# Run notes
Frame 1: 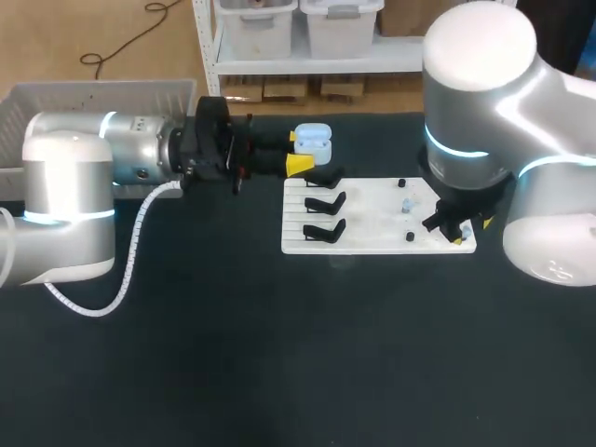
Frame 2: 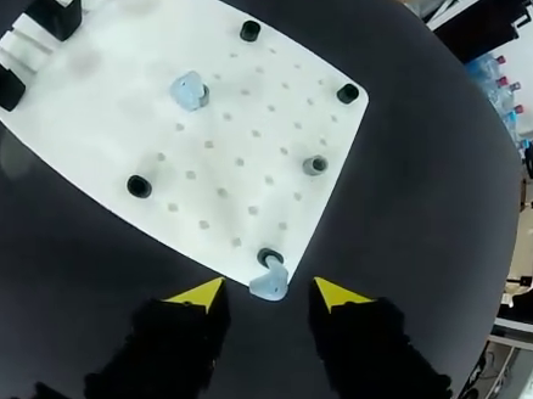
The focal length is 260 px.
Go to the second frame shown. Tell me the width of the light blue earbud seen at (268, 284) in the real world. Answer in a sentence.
The span of the light blue earbud seen at (268, 284) from edge to edge is 1.5 centimeters.
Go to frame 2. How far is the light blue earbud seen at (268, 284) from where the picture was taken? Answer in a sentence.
The z-distance from the camera to the light blue earbud seen at (268, 284) is 11.3 centimeters.
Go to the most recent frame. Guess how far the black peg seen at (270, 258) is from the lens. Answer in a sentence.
The depth of the black peg seen at (270, 258) is 13.3 centimeters.
